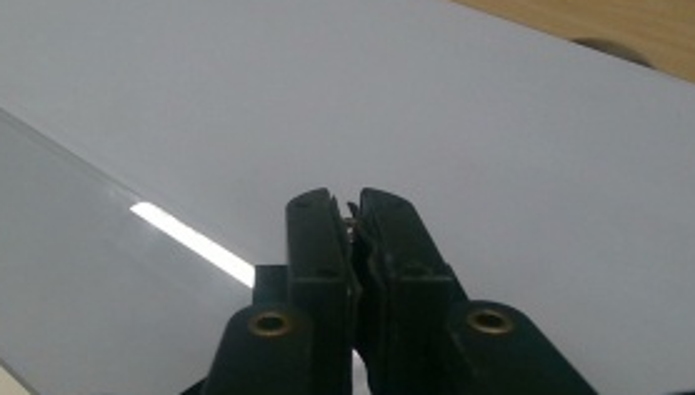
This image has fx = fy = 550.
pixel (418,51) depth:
0.235 m
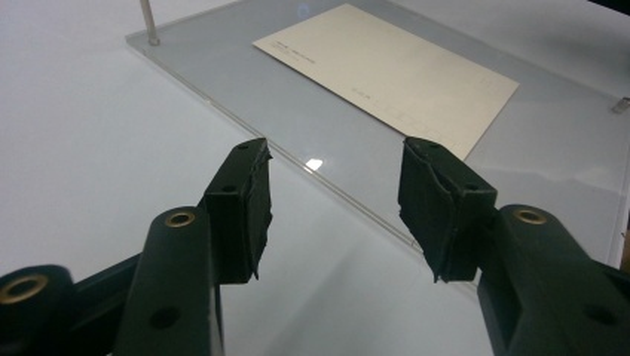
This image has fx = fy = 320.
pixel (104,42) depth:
0.241 m
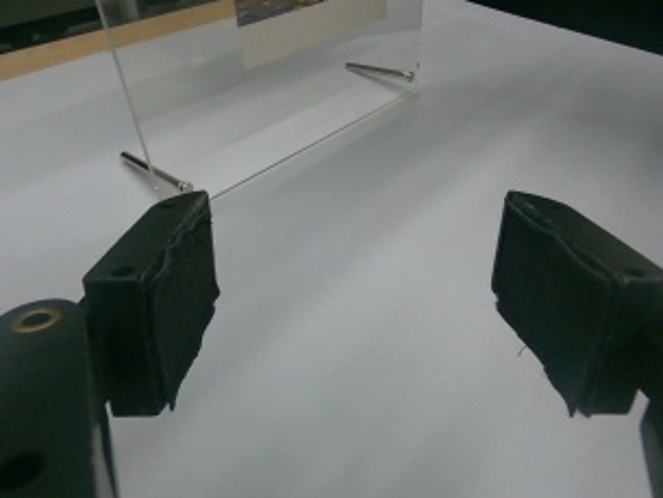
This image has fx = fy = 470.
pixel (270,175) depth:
0.293 m
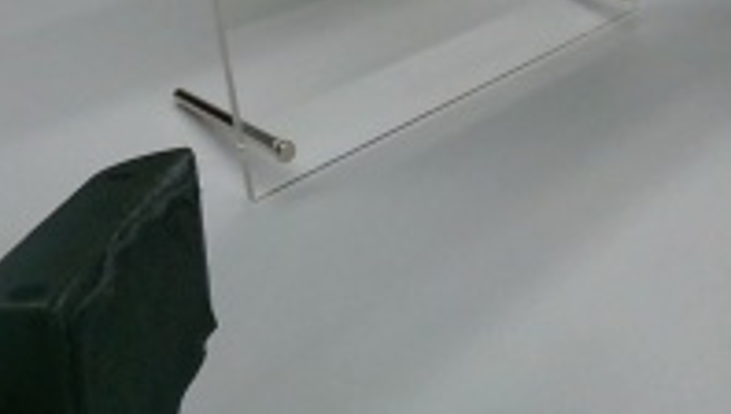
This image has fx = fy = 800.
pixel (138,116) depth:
0.318 m
